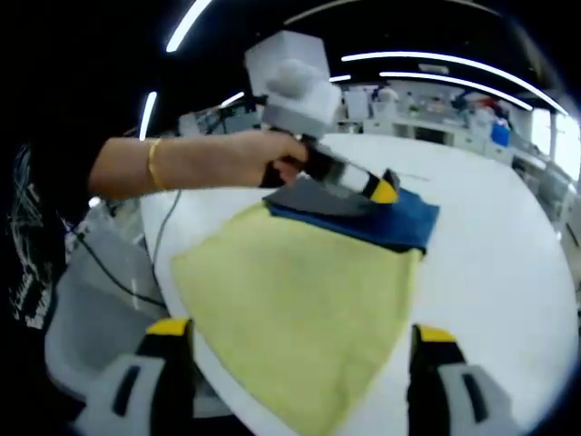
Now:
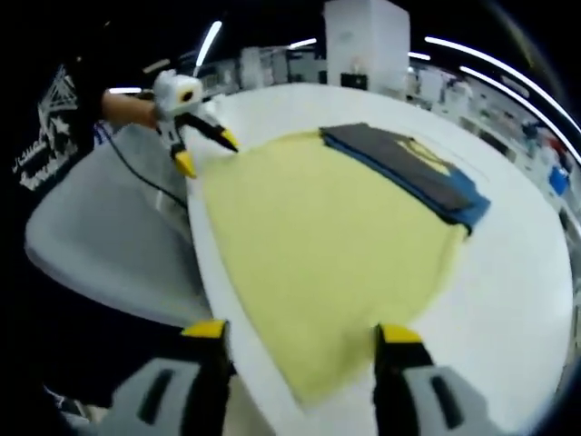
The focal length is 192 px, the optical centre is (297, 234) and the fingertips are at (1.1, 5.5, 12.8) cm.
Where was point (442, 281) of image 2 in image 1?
[407, 308]
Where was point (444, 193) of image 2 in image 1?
[390, 224]
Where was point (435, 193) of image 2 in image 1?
[381, 230]
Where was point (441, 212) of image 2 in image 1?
[391, 243]
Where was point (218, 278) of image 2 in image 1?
[210, 364]
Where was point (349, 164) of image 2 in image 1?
[298, 228]
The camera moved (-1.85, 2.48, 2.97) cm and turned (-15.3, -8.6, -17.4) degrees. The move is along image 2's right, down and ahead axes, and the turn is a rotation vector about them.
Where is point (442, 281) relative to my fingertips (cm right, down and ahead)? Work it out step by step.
Same point in image 1: (407, 308)
Lens distortion: too large to triangulate
Depth by eye ≈ 13.7 cm
Right of the camera ≈ 13.5 cm
Down from the camera ≈ 4.3 cm
From the fingertips = (right, down, depth) - fingertips = (13.5, 4.3, 13.7) - (1.1, 5.5, 12.8) = (12.4, -1.2, 0.9) cm
Would the fingertips close on that exact spot? no
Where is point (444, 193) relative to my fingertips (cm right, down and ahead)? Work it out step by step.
Same point in image 1: (390, 224)
Lens distortion: too large to triangulate
Depth by eye ≈ 21.4 cm
Right of the camera ≈ 21.3 cm
Down from the camera ≈ -5.9 cm
From the fingertips = (right, down, depth) - fingertips = (21.3, -5.9, 21.4) - (1.1, 5.5, 12.8) = (20.2, -11.4, 8.6) cm
Would the fingertips close on that exact spot? no
